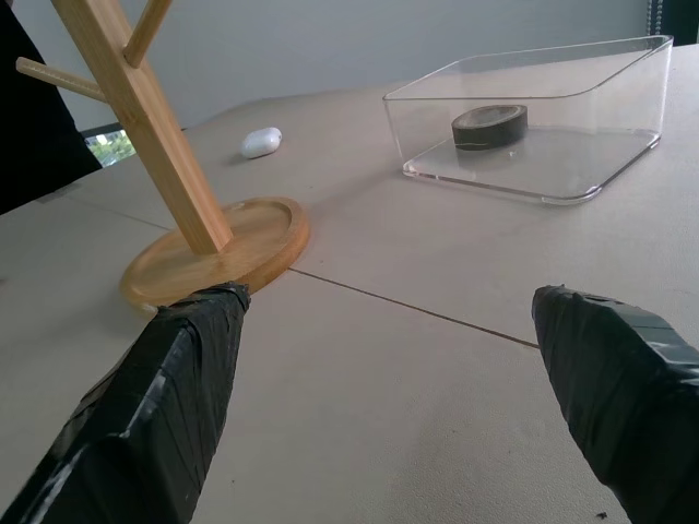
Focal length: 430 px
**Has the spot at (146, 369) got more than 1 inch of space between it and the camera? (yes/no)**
yes

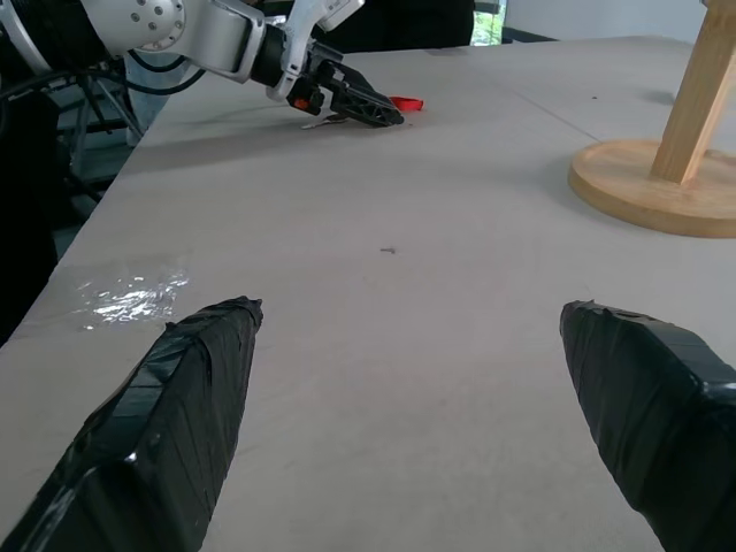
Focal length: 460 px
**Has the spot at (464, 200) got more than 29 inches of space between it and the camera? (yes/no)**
no

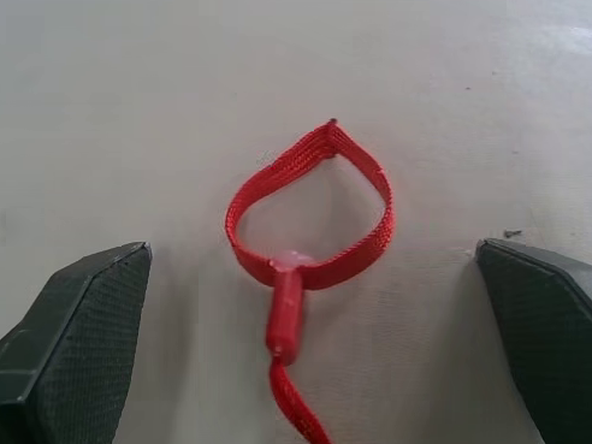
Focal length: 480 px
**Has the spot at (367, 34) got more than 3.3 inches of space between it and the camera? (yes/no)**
yes

